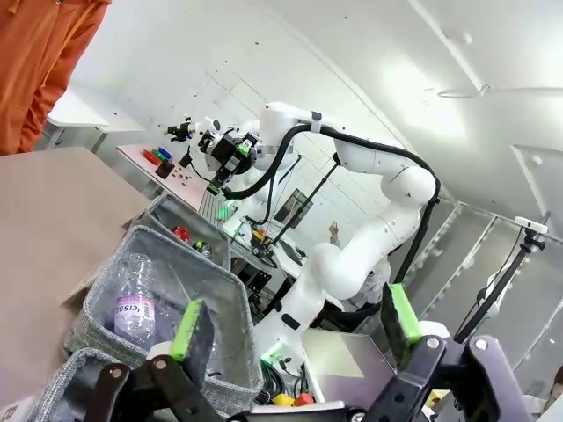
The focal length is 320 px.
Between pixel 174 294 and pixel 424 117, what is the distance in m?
3.31

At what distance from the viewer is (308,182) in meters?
3.27

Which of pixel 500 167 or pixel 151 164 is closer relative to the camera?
pixel 151 164

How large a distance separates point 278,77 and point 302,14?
0.76 m

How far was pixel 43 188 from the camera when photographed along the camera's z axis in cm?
49.6

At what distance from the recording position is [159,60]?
9.815ft

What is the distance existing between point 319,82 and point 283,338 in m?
3.02

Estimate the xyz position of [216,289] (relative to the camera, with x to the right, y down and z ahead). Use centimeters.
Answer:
(-12.1, 13.8, 57.8)

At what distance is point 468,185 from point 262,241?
2808 millimetres

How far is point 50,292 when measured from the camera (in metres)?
0.33

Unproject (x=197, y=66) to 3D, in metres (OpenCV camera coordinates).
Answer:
(-0.896, -1.598, 3.074)

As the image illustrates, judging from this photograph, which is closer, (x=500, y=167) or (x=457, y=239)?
(x=500, y=167)

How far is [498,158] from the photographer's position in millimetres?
2634

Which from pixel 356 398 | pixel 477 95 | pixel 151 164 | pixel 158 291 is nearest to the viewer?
pixel 158 291

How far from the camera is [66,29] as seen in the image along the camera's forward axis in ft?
1.73

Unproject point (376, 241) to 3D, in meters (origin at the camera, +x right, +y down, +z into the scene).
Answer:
(0.258, 0.069, 0.833)

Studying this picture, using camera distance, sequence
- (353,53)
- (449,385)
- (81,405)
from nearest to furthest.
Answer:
(449,385) → (81,405) → (353,53)

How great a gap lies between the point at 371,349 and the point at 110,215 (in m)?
1.10

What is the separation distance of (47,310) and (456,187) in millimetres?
4365

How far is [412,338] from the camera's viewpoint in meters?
0.10

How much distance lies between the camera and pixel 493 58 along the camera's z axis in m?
1.74

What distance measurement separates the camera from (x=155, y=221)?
1.964ft

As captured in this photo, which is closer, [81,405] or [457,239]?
[81,405]
